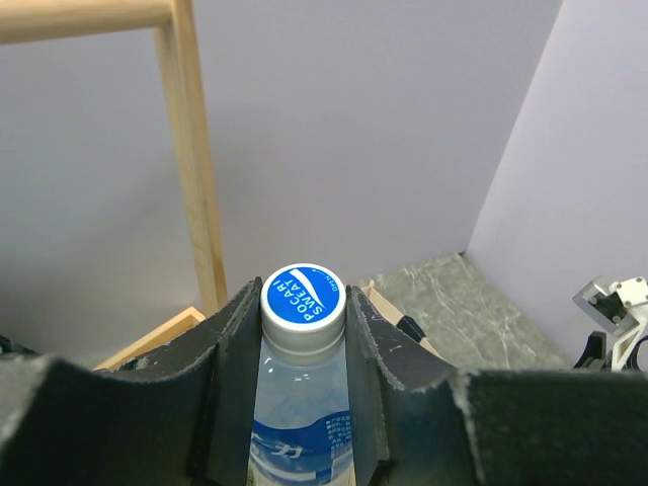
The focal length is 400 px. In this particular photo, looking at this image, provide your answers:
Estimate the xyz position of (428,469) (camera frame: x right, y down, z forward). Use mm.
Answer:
(13, 27, 47)

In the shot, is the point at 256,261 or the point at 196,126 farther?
the point at 256,261

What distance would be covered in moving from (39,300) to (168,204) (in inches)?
9.73

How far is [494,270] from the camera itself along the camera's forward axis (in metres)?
0.960

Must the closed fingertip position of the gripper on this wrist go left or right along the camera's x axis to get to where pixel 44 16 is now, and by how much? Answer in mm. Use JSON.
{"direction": "left", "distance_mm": 184}

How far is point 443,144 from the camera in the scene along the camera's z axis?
763 mm

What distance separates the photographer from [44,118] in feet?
1.502

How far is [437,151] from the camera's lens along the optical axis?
768mm

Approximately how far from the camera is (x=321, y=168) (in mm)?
673

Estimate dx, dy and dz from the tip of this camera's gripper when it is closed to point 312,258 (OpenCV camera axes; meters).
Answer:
(-0.015, 0.009, 0.653)

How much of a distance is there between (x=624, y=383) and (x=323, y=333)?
3.84 inches

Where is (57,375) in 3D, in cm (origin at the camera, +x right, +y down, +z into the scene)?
(-2.6, 1.2, 3.8)

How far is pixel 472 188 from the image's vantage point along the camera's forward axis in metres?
0.885

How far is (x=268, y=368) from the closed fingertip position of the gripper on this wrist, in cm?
3.2

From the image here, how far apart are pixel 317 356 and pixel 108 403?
9.2cm

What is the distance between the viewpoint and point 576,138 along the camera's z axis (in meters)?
0.706

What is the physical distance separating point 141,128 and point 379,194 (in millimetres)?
435

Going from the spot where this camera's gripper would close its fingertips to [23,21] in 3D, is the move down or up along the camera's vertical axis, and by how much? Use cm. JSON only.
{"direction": "up", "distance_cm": 16.7}

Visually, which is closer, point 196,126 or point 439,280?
point 196,126

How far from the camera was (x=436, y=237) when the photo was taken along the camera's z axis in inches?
37.16

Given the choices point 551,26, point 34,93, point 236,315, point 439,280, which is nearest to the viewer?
point 236,315

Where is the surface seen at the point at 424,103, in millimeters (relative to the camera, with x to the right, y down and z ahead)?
(176, -245, 683)

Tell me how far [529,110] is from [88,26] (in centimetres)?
76.7

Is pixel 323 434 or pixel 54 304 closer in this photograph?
pixel 323 434

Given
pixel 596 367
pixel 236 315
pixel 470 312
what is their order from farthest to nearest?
1. pixel 470 312
2. pixel 596 367
3. pixel 236 315

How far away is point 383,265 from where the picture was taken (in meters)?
0.920

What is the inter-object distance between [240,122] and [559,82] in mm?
580
